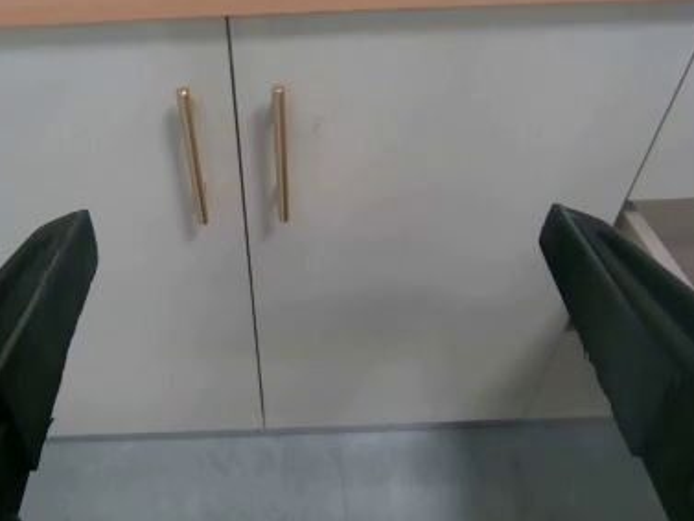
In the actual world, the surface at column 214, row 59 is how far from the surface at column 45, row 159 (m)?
0.188 metres.
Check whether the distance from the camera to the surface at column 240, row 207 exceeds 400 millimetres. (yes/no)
Yes.
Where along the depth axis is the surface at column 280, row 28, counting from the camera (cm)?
46.8 centimetres.
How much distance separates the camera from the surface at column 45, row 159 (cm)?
52.1 centimetres.
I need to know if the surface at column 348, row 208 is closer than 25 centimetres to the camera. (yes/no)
No.
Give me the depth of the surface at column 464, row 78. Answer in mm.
530 millimetres.
